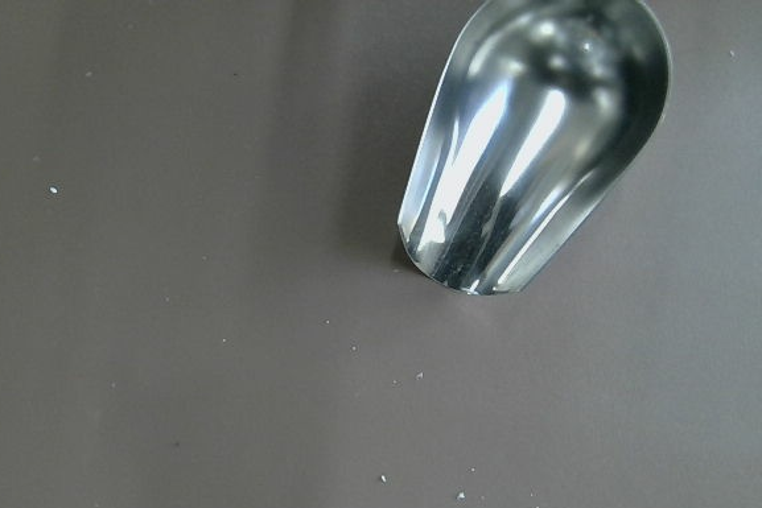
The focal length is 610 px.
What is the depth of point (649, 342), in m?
0.31
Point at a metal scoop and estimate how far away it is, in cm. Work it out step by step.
Position in the image: (552, 93)
Opposite edges: (431, 106), (622, 169)
Size in pixels = sqrt((622 - 431)^2 + (169 - 106)^2) = 201 px
Physical size: about 9.2 cm
Depth = focal length * physical size / size in pixels = 610 * 9.2 / 201 = 27.9 cm
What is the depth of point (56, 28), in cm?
32.3
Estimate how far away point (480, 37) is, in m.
0.28
